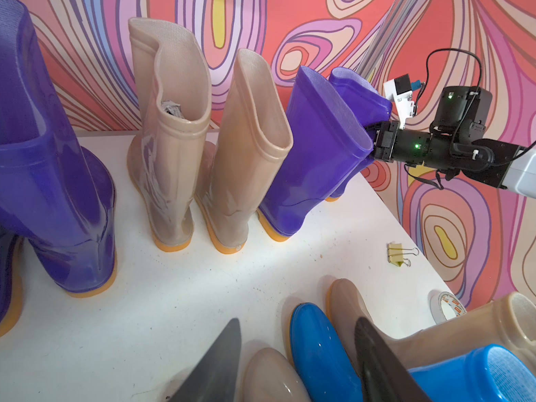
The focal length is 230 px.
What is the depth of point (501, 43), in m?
0.49
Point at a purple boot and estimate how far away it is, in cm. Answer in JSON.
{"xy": [40, 183], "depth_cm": 13.9}
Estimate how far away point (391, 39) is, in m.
0.67
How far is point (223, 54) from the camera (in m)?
0.50
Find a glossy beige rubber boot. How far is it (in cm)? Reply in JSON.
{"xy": [168, 138], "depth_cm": 19.3}
